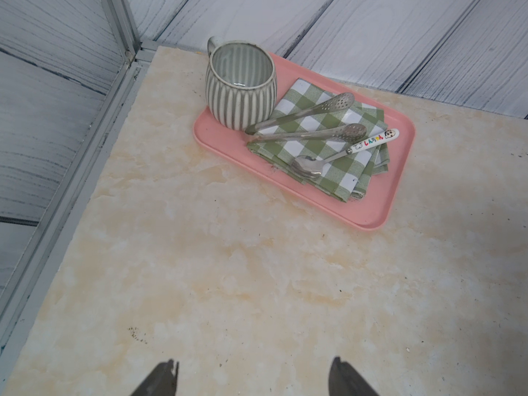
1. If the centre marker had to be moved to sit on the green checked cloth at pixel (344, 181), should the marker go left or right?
right
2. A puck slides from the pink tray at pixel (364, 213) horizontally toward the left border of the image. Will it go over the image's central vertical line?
yes
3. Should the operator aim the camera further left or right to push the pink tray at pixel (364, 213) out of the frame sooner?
left
